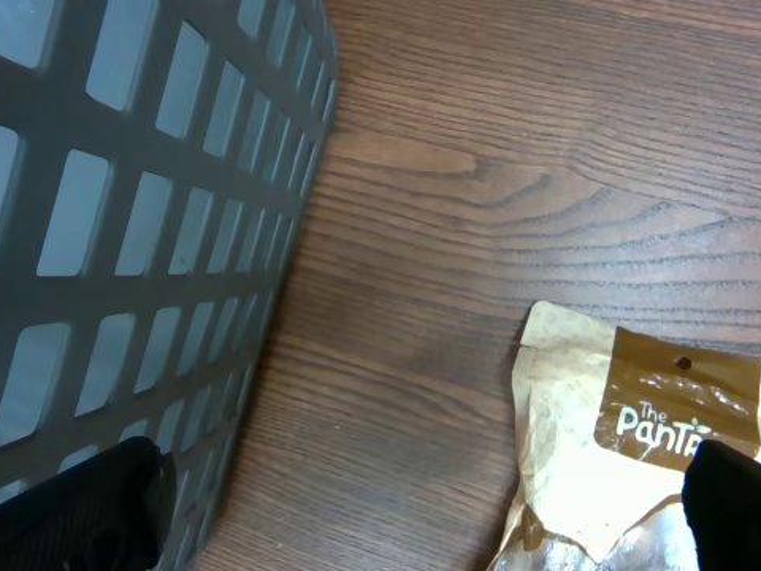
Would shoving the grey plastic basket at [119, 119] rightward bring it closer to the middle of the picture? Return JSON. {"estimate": "yes"}
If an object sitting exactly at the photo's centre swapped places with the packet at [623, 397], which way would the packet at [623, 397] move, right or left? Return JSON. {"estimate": "left"}
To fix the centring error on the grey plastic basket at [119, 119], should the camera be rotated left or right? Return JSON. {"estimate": "left"}
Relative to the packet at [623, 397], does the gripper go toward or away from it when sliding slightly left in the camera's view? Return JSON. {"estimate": "away from"}
